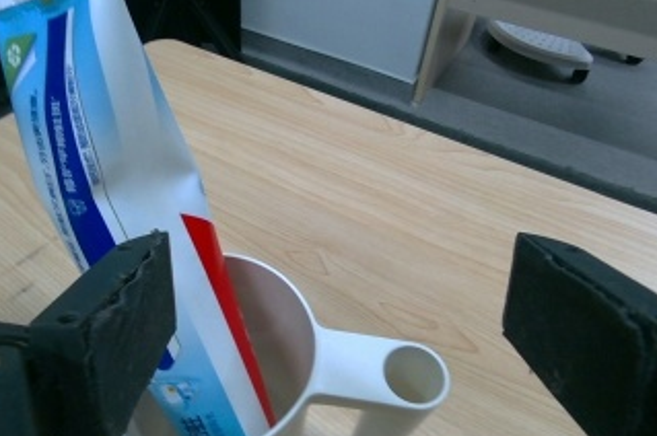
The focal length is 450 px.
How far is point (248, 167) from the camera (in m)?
0.354
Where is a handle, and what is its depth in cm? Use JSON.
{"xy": [384, 377], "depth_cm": 14.1}
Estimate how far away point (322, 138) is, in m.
0.382
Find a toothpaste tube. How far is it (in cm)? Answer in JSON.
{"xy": [110, 159], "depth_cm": 12.1}
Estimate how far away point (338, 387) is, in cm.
13.6
